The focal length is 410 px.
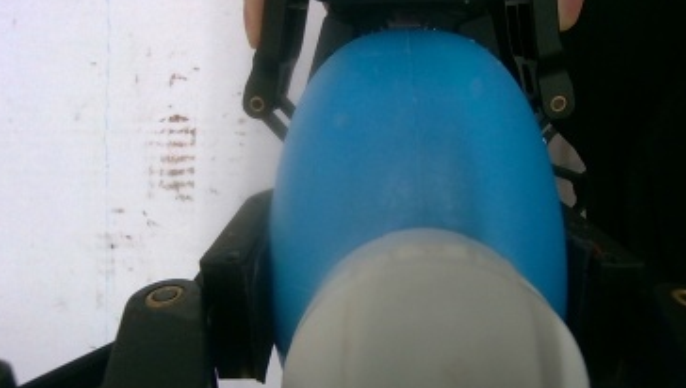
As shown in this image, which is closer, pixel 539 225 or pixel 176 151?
pixel 539 225

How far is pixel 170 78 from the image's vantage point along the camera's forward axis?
1.128 ft

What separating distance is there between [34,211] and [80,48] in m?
0.147

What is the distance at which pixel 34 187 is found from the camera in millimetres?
362

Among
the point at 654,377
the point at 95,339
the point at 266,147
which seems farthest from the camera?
the point at 95,339

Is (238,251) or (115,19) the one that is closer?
(238,251)

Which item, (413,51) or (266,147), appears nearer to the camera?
(413,51)

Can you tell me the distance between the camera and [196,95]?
1.126ft

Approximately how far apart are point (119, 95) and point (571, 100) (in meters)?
0.347

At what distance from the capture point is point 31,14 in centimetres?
34.9

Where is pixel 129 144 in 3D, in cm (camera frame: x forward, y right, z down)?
(35.1, -18.1, -4.3)

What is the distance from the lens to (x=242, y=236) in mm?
81

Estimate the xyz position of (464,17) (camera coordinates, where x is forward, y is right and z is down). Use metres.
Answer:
(0.099, 0.030, -0.044)

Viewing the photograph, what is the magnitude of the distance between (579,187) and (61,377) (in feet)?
3.108

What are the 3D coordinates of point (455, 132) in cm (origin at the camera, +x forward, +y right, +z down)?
(6.3, 1.8, -1.0)

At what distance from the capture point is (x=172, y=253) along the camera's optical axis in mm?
357

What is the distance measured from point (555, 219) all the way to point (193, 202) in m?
0.324

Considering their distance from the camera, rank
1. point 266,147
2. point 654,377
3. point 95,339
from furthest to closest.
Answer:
1. point 95,339
2. point 266,147
3. point 654,377

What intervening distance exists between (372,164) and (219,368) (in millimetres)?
48

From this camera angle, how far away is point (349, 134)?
63 mm

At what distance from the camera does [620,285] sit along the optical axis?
6.9 centimetres

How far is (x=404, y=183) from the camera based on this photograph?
0.210 feet
